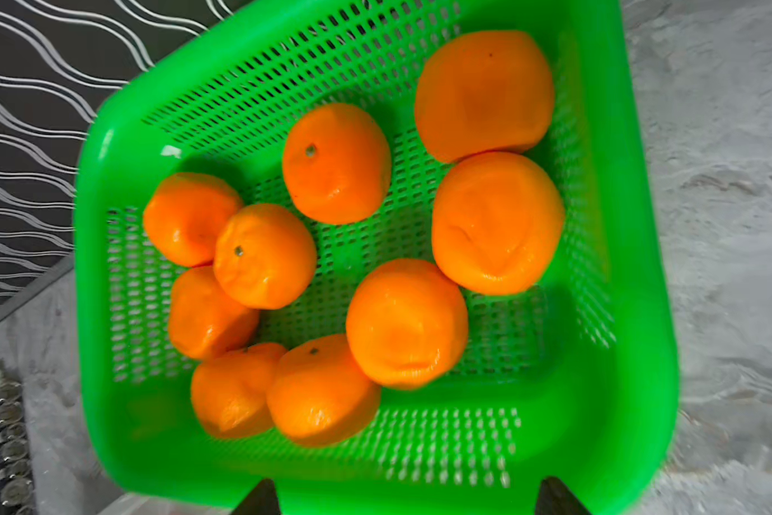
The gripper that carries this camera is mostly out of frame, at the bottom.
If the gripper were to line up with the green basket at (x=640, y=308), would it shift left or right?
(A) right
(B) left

(A)

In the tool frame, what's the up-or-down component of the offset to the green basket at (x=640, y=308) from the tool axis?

Up: 20 mm.

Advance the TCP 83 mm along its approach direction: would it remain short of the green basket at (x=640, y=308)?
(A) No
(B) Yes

(A)

